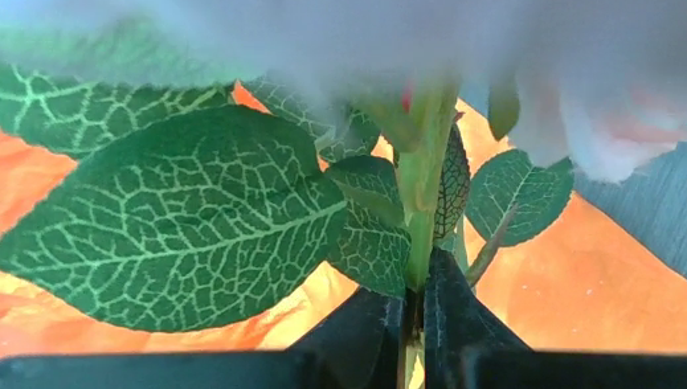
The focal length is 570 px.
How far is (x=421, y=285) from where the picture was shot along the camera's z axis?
0.110 meters

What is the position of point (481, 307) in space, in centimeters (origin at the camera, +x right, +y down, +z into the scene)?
(2.5, 2.0, 10.0)

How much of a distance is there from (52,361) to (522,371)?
0.095 ft

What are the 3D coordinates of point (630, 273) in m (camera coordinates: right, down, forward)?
(0.135, 0.037, 0.253)

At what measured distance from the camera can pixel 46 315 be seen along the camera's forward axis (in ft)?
1.074

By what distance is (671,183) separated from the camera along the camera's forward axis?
0.830 ft

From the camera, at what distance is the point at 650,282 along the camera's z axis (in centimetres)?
24.7

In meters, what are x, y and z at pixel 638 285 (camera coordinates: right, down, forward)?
(0.137, 0.042, 0.250)

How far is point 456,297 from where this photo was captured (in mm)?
105

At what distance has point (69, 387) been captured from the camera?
3.5 centimetres

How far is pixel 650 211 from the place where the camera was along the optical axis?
256 mm

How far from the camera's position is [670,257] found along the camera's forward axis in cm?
24.5

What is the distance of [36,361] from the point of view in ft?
0.120

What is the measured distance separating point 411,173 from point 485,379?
0.061 metres

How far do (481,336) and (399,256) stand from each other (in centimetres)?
2.6
